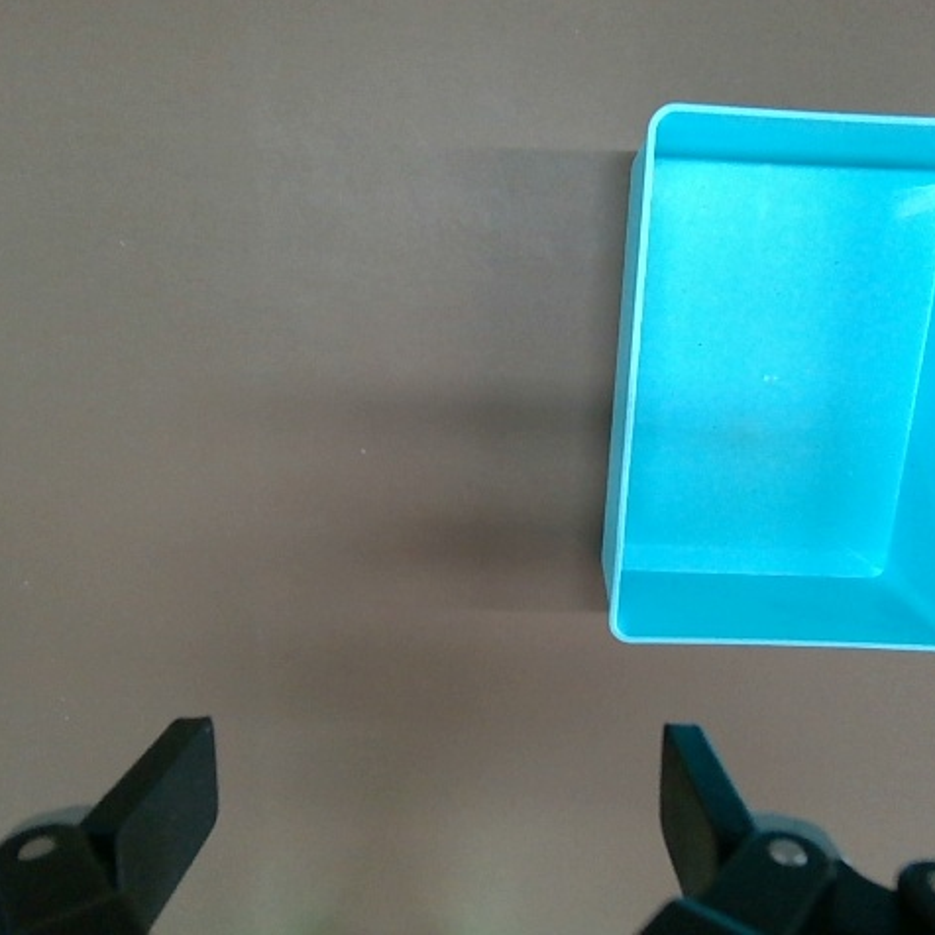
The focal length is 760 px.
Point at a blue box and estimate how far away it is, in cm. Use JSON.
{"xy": [837, 281], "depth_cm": 53.4}
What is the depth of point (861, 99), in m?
0.508
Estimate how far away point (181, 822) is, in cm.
13.4
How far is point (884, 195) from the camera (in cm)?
52.0
